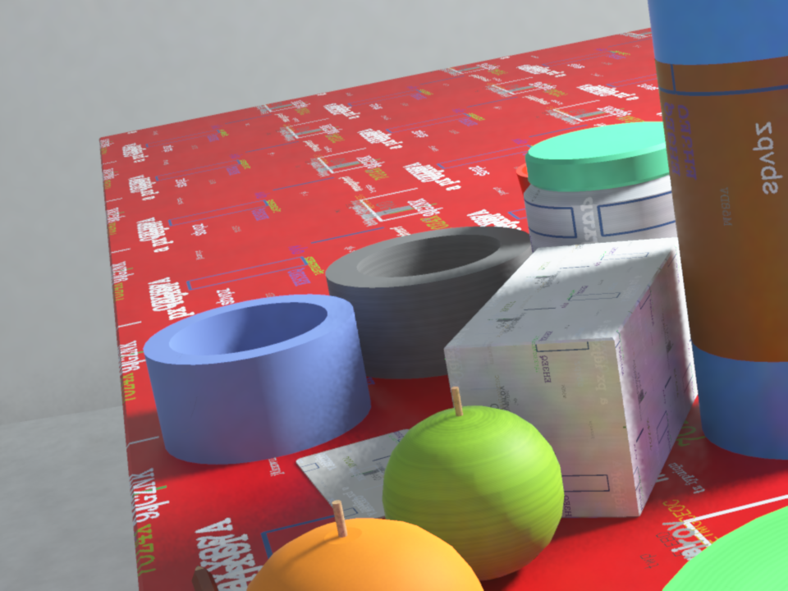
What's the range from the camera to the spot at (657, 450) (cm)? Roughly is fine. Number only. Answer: 61
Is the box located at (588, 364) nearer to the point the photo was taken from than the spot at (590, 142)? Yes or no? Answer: yes
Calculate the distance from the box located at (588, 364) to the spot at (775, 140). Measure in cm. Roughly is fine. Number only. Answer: 11
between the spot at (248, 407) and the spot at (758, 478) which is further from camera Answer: spot at (248, 407)
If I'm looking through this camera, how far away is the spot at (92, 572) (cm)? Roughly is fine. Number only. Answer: 256
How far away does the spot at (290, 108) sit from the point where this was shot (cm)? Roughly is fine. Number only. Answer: 177
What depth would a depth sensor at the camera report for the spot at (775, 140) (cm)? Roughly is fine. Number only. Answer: 56
